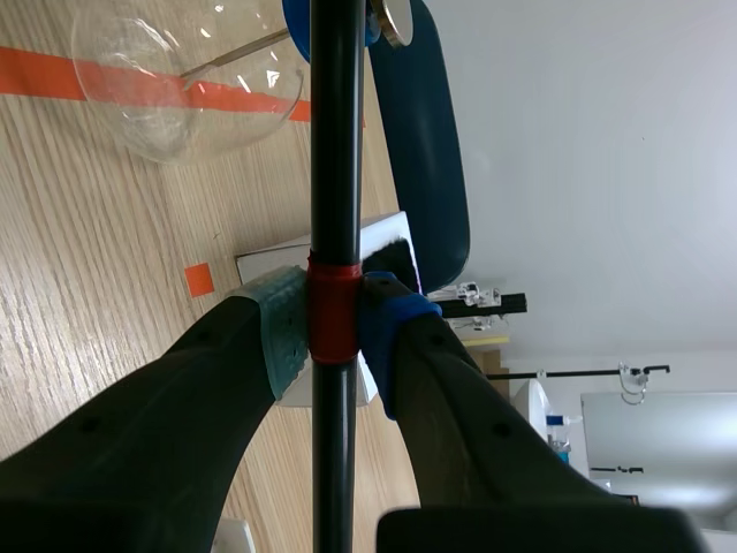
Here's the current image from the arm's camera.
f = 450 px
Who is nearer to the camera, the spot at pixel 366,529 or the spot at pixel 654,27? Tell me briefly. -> Pretty sure it's the spot at pixel 366,529.
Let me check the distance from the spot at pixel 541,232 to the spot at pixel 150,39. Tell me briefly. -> That's roughly 1599 mm.
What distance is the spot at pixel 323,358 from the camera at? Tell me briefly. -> The depth is 119 mm.
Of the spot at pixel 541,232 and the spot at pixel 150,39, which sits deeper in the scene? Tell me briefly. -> It's the spot at pixel 541,232.
